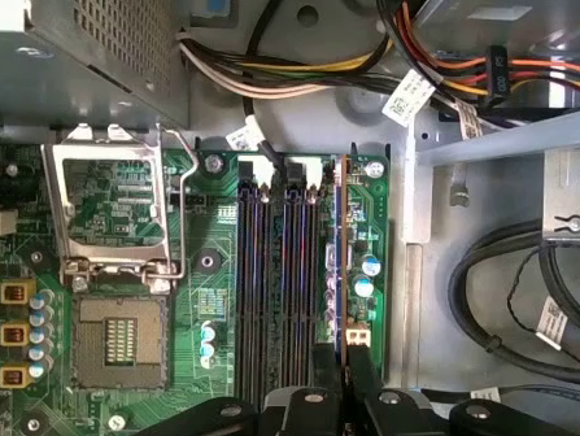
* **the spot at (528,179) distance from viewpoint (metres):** 0.244
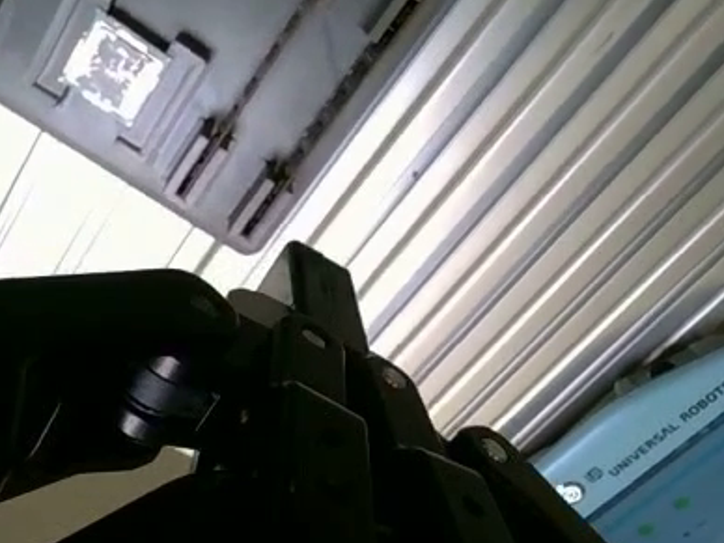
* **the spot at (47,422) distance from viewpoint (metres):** 0.092
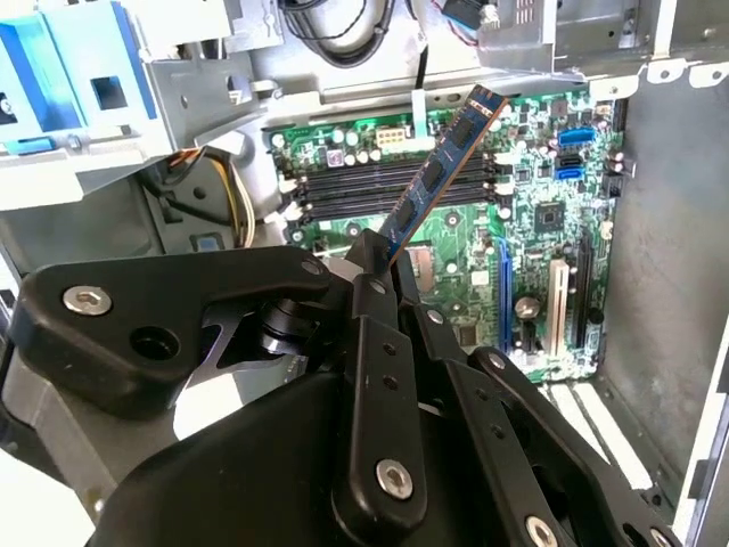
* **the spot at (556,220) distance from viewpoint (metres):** 0.334
